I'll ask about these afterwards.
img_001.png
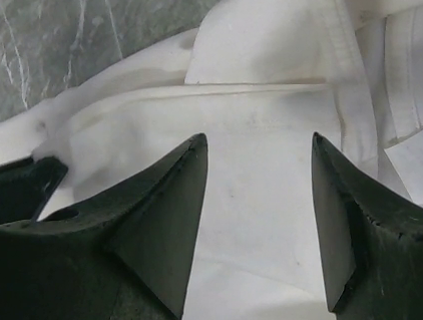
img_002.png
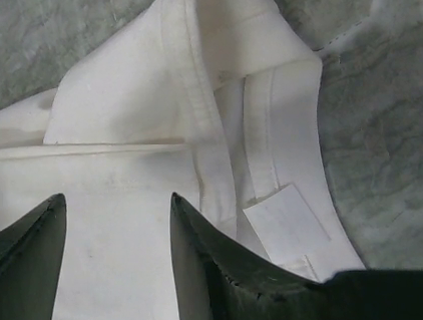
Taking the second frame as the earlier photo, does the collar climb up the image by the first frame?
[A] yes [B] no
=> [A]
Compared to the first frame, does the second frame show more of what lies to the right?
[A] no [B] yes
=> [B]
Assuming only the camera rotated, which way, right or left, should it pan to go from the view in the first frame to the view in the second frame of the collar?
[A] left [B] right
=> [B]
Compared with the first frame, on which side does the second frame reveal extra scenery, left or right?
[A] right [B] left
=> [A]
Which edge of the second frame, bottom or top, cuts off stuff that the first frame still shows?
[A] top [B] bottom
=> [B]
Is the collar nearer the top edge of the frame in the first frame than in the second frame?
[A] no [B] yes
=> [B]
